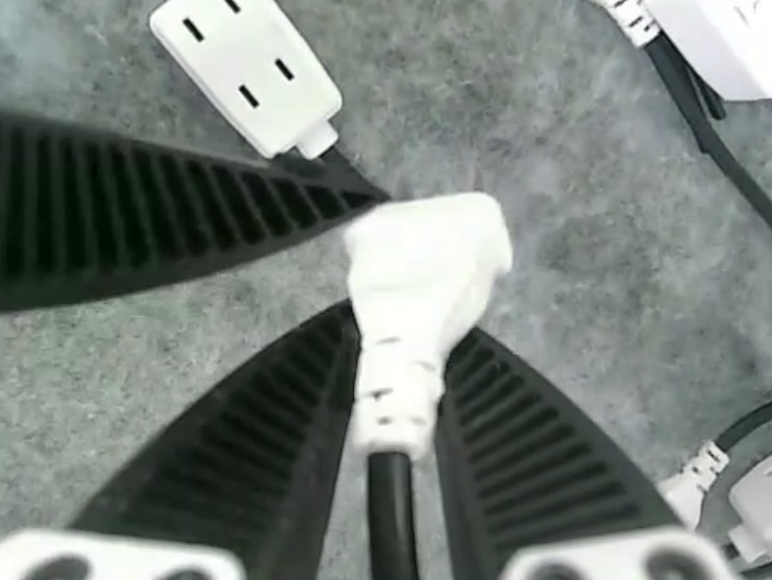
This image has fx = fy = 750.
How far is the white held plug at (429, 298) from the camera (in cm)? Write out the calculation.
Physical span ≈ 3.4 cm
Opposite edges: (426, 199), (434, 433)
Apparent span = √((434 − 426)² + (433 − 199)²) = 234 px
Distance from the camera = focal length × physical span / apparent span = 750 × 3.4 / 234 = 10.9 cm
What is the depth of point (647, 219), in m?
0.237
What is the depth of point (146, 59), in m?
0.211
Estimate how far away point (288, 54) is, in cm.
19.7
